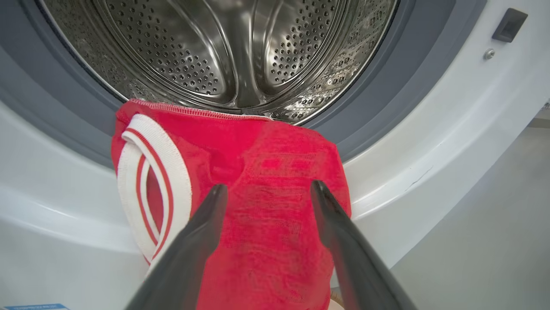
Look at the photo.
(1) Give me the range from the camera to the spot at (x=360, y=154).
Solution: 19.7 cm
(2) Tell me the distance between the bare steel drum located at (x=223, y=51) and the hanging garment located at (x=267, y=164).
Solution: 32.9 cm
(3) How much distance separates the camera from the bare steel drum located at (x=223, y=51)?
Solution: 41.0 cm
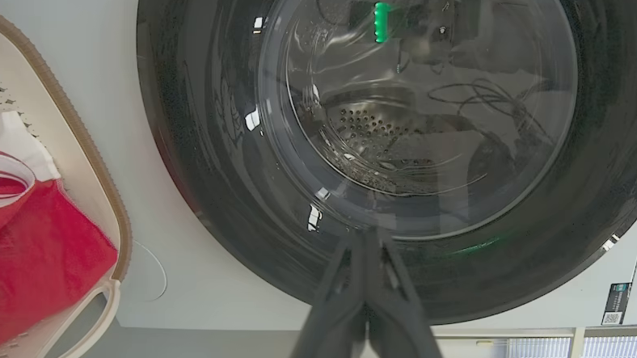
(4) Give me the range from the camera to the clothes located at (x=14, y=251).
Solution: 34.7 cm
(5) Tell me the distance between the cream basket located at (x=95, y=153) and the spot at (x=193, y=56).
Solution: 16.3 cm
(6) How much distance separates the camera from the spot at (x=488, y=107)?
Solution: 33.7 cm
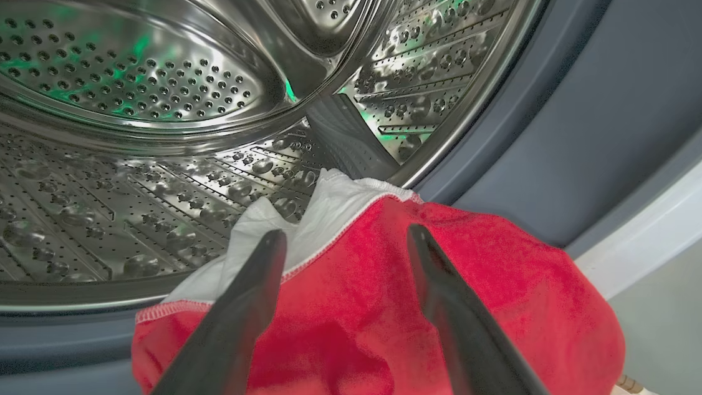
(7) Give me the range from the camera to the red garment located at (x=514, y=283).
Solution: 12.2 cm
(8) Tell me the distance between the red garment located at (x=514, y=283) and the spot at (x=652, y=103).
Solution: 7.8 cm
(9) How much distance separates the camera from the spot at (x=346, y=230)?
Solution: 16.0 cm
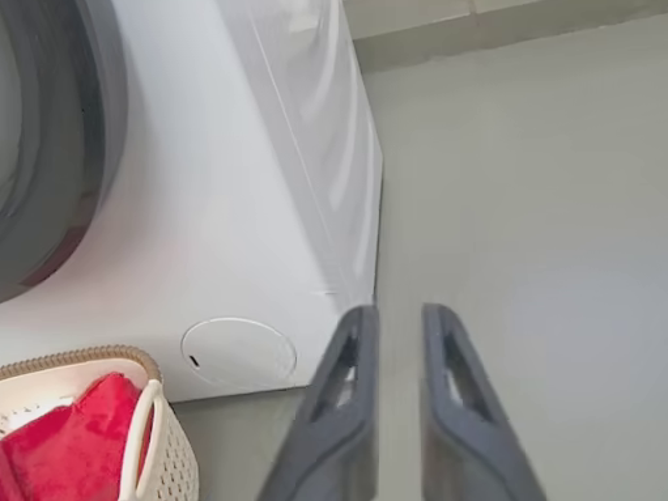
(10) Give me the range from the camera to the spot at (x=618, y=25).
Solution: 102.1 cm
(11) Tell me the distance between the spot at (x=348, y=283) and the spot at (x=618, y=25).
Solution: 75.8 cm
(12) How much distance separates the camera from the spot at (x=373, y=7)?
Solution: 111.6 cm
